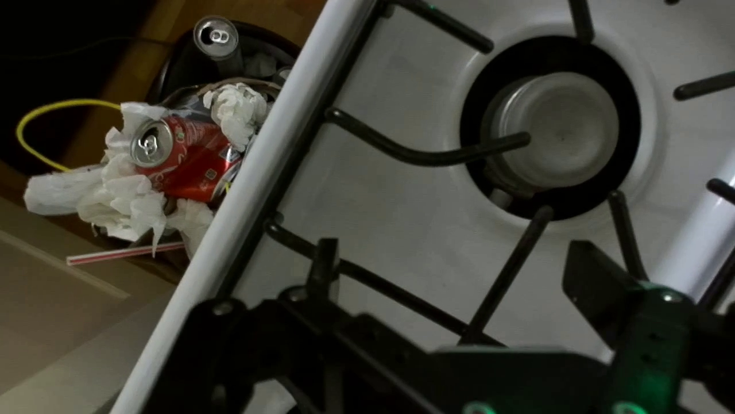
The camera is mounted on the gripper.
[request] How far is the rack at pixel <454, 156> to the stove plates at pixel <563, 134>? Use a full sentence.
[reply] The rack at pixel <454, 156> and the stove plates at pixel <563, 134> are 7.5 cm apart.
[request] Estimate depth: the stove plates at pixel <563, 134>. Use a full sentence.
[reply] Along the camera's viewing axis, the stove plates at pixel <563, 134> are 22.0 cm out.
[request] Straight-line distance, the spot at pixel <523, 302> to the spot at pixel <431, 382>? Use a full sentence.
[reply] The direct distance between the spot at pixel <523, 302> and the spot at pixel <431, 382> works out to 18.7 cm.
